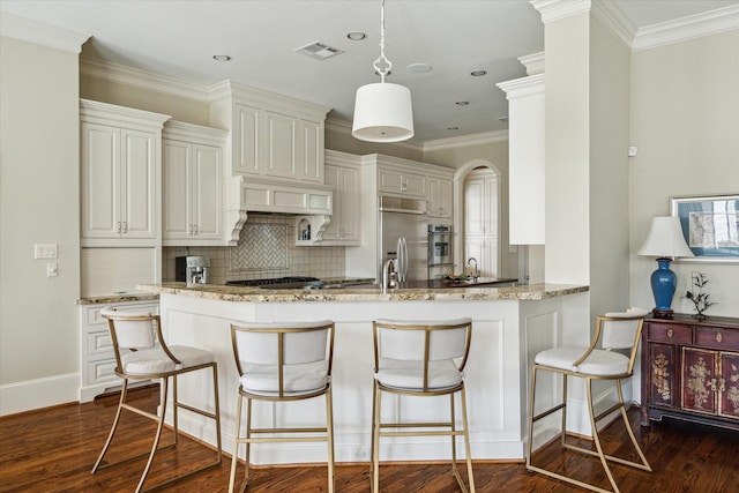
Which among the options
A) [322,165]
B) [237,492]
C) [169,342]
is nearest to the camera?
[237,492]

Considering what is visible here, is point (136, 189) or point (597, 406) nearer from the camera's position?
point (597, 406)

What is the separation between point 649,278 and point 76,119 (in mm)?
4677

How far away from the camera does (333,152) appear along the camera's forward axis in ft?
20.7

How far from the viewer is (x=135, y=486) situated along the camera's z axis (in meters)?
2.71

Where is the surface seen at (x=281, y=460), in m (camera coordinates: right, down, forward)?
(-0.49, 1.19, 2.94)

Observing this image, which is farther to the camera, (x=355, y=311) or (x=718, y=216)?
(x=718, y=216)

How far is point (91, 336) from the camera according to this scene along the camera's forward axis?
431 cm

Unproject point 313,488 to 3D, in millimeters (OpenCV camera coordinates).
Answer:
(-284, 1228, 2666)

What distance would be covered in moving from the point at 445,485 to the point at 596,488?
0.76 m

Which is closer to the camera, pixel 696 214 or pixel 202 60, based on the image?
pixel 696 214

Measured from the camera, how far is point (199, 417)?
336cm

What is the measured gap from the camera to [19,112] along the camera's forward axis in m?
3.93

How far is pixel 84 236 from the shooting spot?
170 inches

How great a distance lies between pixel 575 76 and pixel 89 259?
4.03 meters

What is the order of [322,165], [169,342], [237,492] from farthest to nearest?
1. [322,165]
2. [169,342]
3. [237,492]

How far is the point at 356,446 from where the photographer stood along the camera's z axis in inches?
117

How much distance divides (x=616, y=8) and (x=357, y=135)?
7.03ft

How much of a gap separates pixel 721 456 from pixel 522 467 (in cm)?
123

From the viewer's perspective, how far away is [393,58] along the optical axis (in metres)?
4.61

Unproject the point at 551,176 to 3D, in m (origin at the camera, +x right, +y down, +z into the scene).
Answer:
(1.28, -0.50, 3.70)

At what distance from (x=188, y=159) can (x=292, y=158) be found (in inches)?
45.0

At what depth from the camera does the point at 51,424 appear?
369 cm
